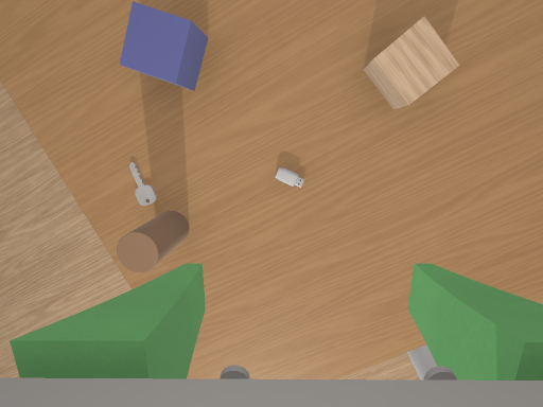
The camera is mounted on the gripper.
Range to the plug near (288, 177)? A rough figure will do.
296 mm
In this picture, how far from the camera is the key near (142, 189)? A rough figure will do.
316 mm
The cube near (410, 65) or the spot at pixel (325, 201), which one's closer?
the cube near (410, 65)
